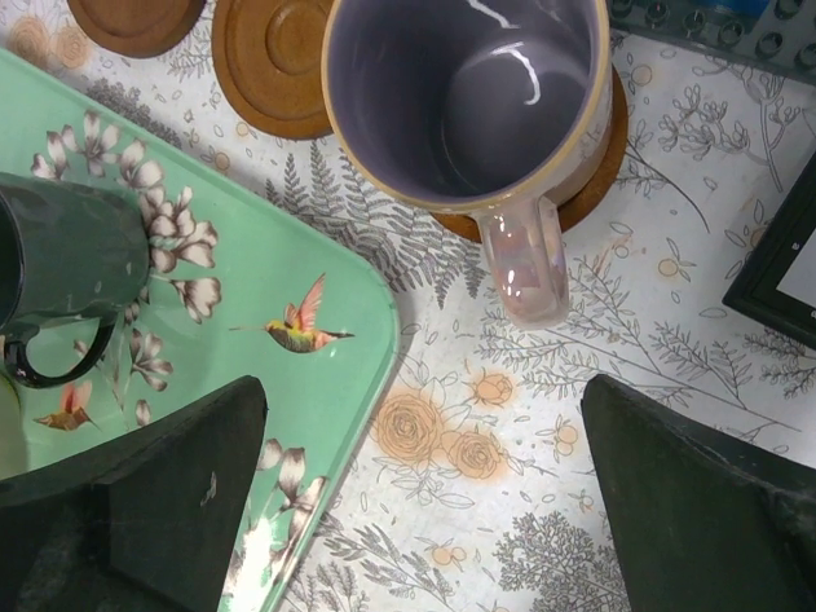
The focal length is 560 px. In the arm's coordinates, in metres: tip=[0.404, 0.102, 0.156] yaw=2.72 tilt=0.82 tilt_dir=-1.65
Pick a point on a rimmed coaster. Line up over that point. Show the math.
Rimmed coaster: at (267, 31)
Spot straight below the gripper: (525, 320)
Offset right in the image: about -0.143 m
Offset up in the image: about 0.158 m
Image right, in the arm's axes = (cos(yaw), sin(yaw)) = (cos(2.72), sin(2.72)) = (-0.912, 0.409)
Image up, in the arm's axes = (-sin(yaw), cos(yaw)) = (-0.409, -0.912)
Move = offset right * image right + offset up * image up = -0.143 * (-0.912, 0.409) + 0.158 * (-0.409, -0.912) = (0.066, -0.203) m
Target = tip + move = (0.404, 0.102) + (0.066, -0.203) = (0.470, -0.101) m
Distance to move = sqrt(0.066^2 + (-0.203)^2) = 0.213 m
Lined up before the move (within 0.02 m)? 0.213 >= 0.02, so no
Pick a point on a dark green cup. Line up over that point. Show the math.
Dark green cup: at (27, 245)
Spot straight below the gripper: (525, 320)
Offset right in the image: about -0.234 m
Offset up in the image: about 0.040 m
Image right, in the arm's axes = (cos(yaw), sin(yaw)) = (cos(2.72), sin(2.72)) = (-0.912, 0.409)
Image up, in the arm's axes = (-sin(yaw), cos(yaw)) = (-0.409, -0.912)
Move = offset right * image right + offset up * image up = -0.234 * (-0.912, 0.409) + 0.040 * (-0.409, -0.912) = (0.197, -0.132) m
Target = tip + move = (0.404, 0.102) + (0.197, -0.132) = (0.601, -0.030) m
Distance to move = sqrt(0.197^2 + (-0.132)^2) = 0.237 m
Lined up before the move (within 0.02 m)? 0.237 >= 0.02, so no
